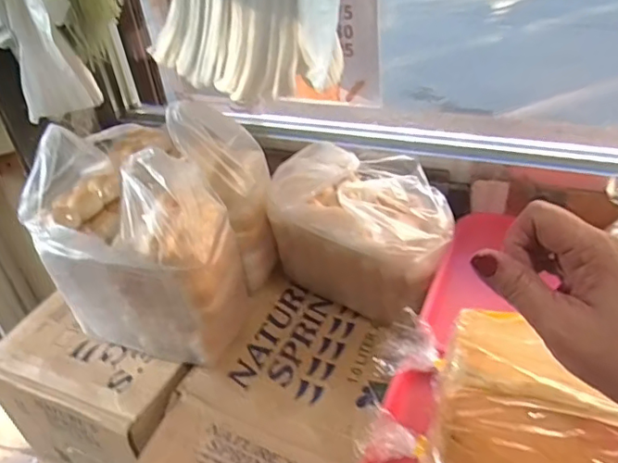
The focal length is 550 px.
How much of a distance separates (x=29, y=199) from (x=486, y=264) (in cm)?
63.2

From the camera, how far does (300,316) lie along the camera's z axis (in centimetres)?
89.3

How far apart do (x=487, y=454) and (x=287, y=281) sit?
51.0 cm

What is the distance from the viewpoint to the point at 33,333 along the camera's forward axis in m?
0.880

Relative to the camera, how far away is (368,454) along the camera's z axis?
0.557 m

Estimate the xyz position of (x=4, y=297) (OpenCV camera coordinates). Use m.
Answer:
(-0.622, 0.135, 1.132)

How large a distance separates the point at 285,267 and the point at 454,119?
45.6 centimetres

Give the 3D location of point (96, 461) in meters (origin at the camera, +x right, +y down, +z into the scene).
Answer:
(-0.321, 0.349, 0.840)

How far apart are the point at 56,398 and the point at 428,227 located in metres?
0.571

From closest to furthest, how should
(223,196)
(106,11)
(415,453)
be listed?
(415,453), (223,196), (106,11)

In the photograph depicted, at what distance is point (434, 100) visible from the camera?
9.332ft

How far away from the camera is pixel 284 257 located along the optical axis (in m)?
0.908

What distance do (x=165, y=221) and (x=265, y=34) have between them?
25.9cm

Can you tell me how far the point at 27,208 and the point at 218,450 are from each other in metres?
0.401

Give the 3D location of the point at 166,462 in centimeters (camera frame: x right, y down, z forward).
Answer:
(-17.9, 29.0, 69.5)

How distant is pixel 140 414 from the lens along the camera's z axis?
2.423 feet

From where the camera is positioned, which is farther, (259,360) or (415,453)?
(259,360)

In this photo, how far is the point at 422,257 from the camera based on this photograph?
74.6cm

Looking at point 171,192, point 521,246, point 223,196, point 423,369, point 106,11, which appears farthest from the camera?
point 106,11

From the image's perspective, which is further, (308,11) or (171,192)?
(171,192)

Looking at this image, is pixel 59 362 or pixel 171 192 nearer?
pixel 171 192

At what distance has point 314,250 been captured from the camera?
2.775ft

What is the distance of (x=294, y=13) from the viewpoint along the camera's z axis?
2.138 ft
